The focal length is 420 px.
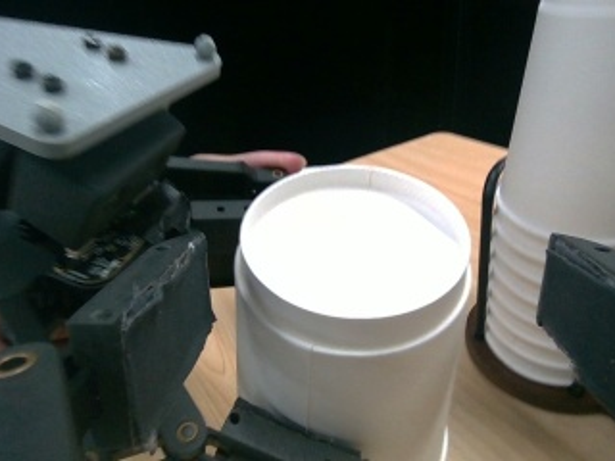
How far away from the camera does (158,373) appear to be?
0.07m

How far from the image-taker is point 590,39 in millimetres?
157

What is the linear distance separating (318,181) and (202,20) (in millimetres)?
962

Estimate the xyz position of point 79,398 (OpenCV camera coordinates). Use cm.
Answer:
(-3.2, 2.4, 6.1)

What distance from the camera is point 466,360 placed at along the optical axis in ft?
0.92

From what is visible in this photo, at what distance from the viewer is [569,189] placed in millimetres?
183

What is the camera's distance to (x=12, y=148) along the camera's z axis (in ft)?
0.33

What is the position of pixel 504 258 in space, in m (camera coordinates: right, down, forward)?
(0.112, 0.016, 0.229)

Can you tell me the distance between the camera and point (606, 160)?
17.0 cm

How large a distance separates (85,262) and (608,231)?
0.21m

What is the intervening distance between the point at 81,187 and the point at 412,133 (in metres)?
1.47

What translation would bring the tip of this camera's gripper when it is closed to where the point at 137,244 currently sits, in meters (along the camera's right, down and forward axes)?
(-0.068, -0.002, 0.017)

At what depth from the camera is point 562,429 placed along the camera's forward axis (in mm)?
229

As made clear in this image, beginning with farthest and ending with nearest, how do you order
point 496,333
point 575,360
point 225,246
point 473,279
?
1. point 473,279
2. point 496,333
3. point 225,246
4. point 575,360

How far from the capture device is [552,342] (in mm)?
226

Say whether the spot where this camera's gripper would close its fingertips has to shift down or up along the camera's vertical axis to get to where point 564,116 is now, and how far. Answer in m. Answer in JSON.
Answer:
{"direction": "up", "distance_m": 0.057}

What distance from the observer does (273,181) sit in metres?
0.18

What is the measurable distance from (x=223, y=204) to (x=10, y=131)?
80 mm

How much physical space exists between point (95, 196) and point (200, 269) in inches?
1.27

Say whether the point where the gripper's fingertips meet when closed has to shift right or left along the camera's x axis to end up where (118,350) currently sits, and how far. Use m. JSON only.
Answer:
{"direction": "left", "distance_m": 0.044}

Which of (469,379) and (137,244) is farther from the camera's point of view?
(469,379)

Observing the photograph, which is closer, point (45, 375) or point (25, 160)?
point (45, 375)

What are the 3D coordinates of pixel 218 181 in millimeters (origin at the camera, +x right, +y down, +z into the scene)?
(-35, -20, 169)

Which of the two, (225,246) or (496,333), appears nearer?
(225,246)

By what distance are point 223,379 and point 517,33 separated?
150.2 cm

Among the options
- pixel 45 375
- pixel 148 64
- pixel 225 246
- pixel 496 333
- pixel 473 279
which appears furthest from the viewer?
pixel 473 279

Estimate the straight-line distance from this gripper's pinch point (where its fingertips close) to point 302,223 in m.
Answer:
0.02
